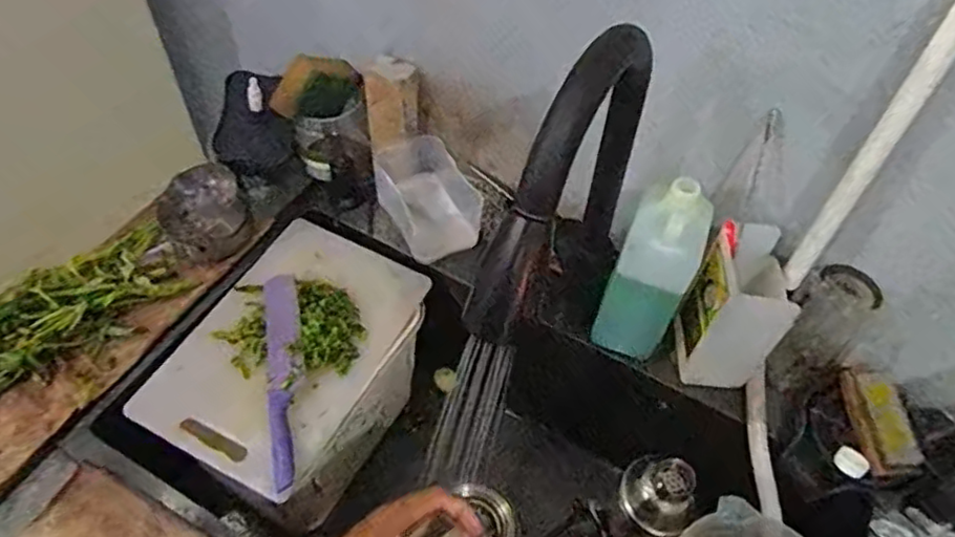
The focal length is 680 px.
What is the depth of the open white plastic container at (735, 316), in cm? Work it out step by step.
Opposite edges: (777, 226), (700, 386)
Physical size ≈ 18.1 cm
Size in the image = sqrt((777 - 700)^2 + (386 - 226)^2) = 178 px
Distance from the camera = focal length * physical size / size in the image = 680 * 18.1 / 178 = 69.1 cm
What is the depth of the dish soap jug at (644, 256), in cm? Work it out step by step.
Opposite edges: (692, 178), (622, 353)
Physical size ≈ 19.3 cm
Size in the image = sqrt((692 - 622)^2 + (353 - 178)^2) = 188 px
Distance from the camera = focal length * physical size / size in the image = 680 * 19.3 / 188 = 69.8 cm
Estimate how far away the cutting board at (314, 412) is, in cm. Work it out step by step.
Opposite edges: (351, 241), (203, 463)
Physical size ≈ 29.1 cm
Size in the image = sqrt((351 - 203)^2 + (463 - 241)^2) = 267 px
Distance from the camera = focal length * physical size / size in the image = 680 * 29.1 / 267 = 74.1 cm
